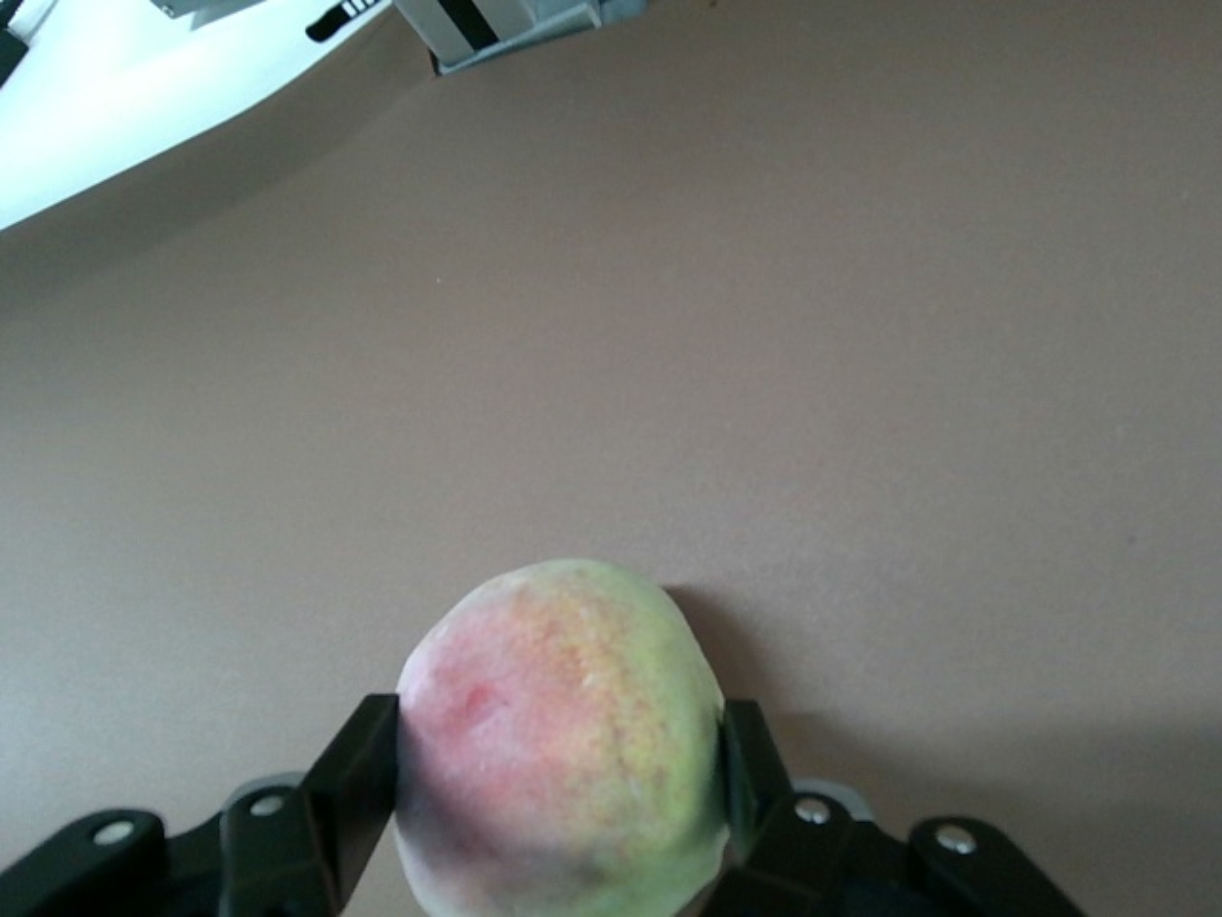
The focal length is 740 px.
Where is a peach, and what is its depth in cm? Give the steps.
Location: (562, 696)
Endpoints: (400, 738), (716, 738)
Size in the image = 716 - 400 = 316 px
Physical size ≈ 6.1 cm
Distance from the camera = focal length × physical size / size in the image = 740 × 6.1 / 316 = 14.3 cm
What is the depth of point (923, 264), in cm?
19.7
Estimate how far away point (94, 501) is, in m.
0.297
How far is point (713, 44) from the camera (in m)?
0.245
